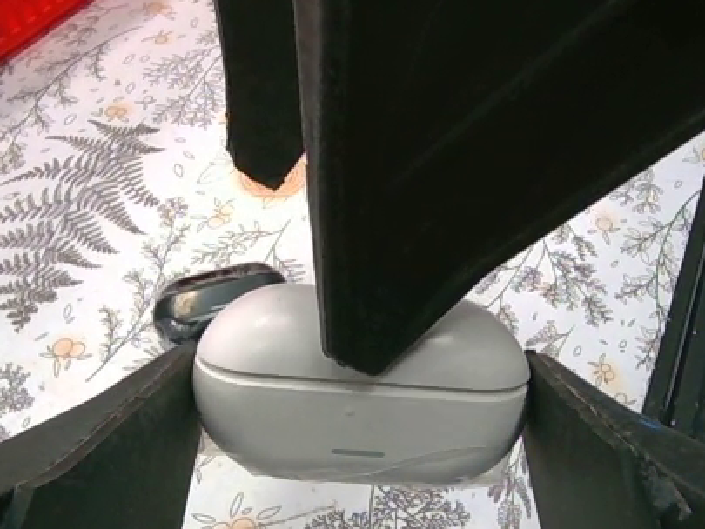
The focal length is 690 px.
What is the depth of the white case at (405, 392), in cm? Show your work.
Physical size ≈ 6.3 cm
Edge pixels: (194, 369), (525, 406)
Size in pixels = √((525 - 194)² + (406 - 369)²) = 333 px
Distance = focal length × physical size / size in pixels = 690 × 6.3 / 333 = 13.1 cm
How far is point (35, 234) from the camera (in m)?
0.384
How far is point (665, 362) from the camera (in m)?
0.333
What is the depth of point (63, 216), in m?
0.391
